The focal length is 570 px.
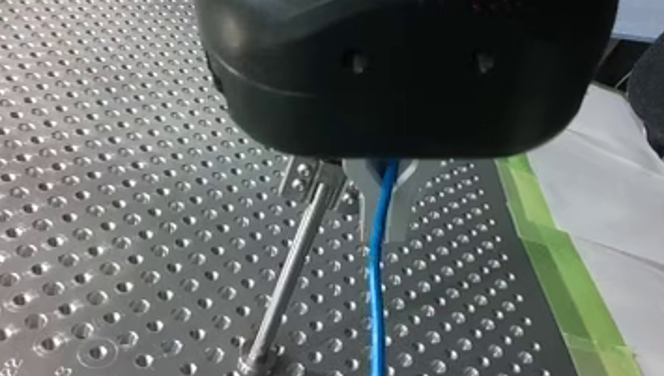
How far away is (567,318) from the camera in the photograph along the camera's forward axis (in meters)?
0.377

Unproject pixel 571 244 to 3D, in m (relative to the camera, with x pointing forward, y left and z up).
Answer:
(0.454, -0.193, -0.045)

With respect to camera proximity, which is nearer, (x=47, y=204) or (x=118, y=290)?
(x=118, y=290)

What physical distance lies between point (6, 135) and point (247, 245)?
16.0 centimetres

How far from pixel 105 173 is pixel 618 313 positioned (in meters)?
0.358

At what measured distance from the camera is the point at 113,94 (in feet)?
1.369

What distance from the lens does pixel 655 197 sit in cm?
62.4

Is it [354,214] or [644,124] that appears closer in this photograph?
[354,214]

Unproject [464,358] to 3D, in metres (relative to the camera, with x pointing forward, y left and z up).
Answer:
(0.319, -0.075, -0.096)

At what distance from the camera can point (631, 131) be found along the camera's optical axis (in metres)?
0.777

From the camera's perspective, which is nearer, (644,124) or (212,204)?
(212,204)

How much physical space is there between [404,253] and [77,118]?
23.6cm

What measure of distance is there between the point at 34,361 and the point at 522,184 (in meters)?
0.408

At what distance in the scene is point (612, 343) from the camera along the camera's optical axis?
1.218ft

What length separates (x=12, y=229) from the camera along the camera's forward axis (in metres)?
0.294

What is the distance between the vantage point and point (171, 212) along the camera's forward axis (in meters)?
0.338

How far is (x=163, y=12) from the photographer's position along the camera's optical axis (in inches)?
21.86

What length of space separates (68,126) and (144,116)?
0.053 meters

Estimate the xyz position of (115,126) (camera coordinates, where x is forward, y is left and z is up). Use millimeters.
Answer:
(388, 146, 42)

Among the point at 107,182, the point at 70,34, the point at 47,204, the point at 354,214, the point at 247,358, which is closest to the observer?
the point at 247,358

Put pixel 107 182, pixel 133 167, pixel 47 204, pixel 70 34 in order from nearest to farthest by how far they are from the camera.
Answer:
pixel 47 204 → pixel 107 182 → pixel 133 167 → pixel 70 34

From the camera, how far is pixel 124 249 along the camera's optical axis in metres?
0.305

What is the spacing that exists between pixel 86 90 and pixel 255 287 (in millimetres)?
208
